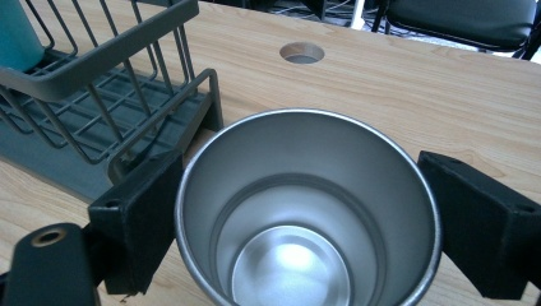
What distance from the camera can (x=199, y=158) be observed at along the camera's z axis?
8.5 centimetres

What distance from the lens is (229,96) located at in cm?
25.5

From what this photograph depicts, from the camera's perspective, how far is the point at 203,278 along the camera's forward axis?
63mm

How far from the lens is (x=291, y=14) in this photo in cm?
182.3

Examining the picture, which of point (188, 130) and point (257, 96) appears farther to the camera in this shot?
point (257, 96)

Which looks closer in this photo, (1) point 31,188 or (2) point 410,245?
(2) point 410,245

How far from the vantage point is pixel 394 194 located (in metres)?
0.090

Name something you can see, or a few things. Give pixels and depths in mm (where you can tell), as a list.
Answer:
- bare steel cup (300, 185): 115 mm
- wire rack (96, 82)

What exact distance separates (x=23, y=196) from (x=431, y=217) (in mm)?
232

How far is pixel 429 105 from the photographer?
24.4cm

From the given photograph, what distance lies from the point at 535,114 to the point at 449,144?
9.6cm

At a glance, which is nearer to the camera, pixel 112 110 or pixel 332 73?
pixel 112 110

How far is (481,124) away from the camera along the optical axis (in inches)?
8.92

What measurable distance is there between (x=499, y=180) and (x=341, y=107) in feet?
0.406

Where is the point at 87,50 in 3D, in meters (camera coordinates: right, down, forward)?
(-0.209, -0.117, 0.315)

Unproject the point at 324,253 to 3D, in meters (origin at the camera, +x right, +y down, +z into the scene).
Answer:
(0.023, 0.043, 0.118)

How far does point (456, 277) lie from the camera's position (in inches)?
5.73

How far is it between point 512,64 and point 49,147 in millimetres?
426
